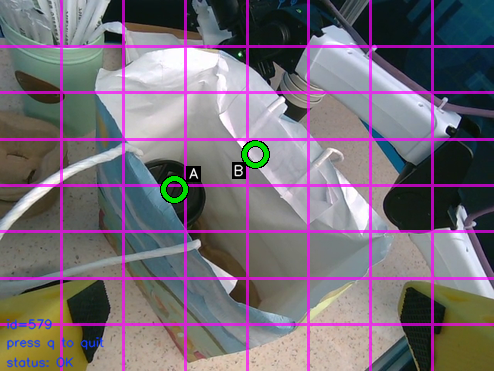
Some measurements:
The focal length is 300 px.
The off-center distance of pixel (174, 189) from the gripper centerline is 8.4 cm to the left.
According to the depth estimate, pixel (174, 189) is 32.7 cm from the camera.
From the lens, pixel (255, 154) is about 27.3 cm away.
